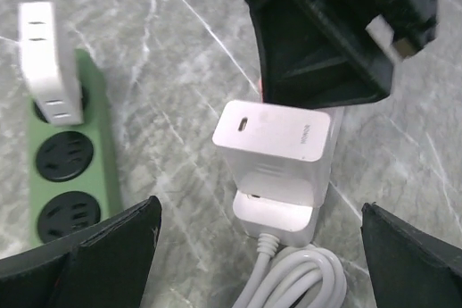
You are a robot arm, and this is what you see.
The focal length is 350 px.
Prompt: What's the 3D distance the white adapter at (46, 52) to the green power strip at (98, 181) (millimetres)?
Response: 79 mm.

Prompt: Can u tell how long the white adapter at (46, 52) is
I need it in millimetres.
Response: 71 mm.

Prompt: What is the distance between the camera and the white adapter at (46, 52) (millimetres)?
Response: 186 mm.

